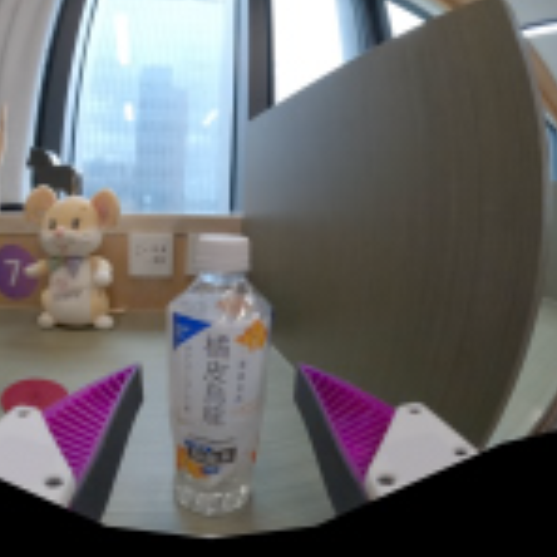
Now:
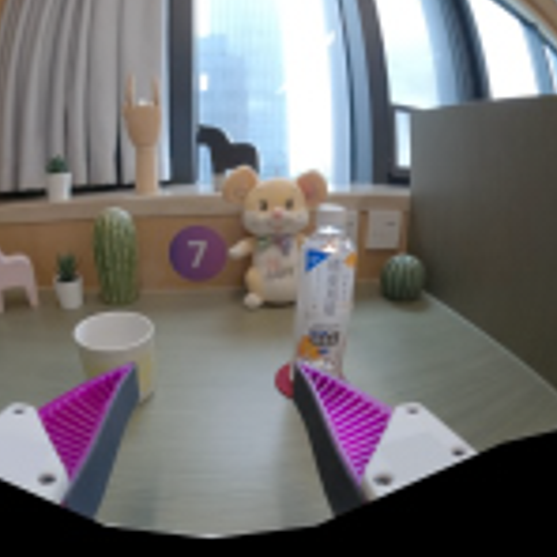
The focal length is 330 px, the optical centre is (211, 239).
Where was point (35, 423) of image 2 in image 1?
on the gripper
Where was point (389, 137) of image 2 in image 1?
hidden
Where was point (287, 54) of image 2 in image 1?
[171, 79]
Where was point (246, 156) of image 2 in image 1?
[63, 177]
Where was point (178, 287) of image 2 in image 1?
[0, 304]
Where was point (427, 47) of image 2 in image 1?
[331, 68]
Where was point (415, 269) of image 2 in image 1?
hidden
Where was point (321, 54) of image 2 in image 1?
[208, 79]
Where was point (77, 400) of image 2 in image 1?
on the gripper
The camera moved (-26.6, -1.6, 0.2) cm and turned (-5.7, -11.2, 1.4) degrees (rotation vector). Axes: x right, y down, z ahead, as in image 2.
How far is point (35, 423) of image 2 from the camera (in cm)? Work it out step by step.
Match in image 1: it moves with the camera, so can't triangulate
Depth by eye ≈ 8.4 cm
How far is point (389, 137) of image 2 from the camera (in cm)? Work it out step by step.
Match in image 1: hidden, so can't triangulate
Depth by eye ≈ 115.3 cm
